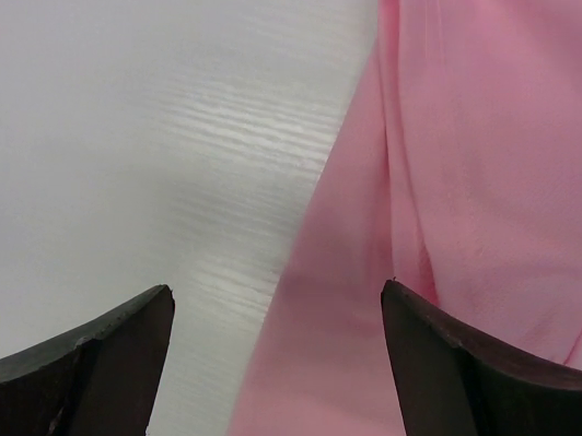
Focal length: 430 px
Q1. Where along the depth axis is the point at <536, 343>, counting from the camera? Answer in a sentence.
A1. From the viewpoint of this photo, the point at <536, 343> is 166 mm away.

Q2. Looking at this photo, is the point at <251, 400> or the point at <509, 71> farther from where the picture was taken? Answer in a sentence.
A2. Ranking the point at <251, 400> and the point at <509, 71> by depth, the farther comes out as the point at <251, 400>.

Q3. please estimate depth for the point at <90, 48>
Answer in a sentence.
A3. From the lens, the point at <90, 48> is about 207 mm away.

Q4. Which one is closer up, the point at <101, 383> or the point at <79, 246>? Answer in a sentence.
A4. From the camera's viewpoint, the closer of the point at <101, 383> and the point at <79, 246> is the point at <101, 383>.

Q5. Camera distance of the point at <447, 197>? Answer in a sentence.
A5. Measured from the camera, the point at <447, 197> is 166 mm away.

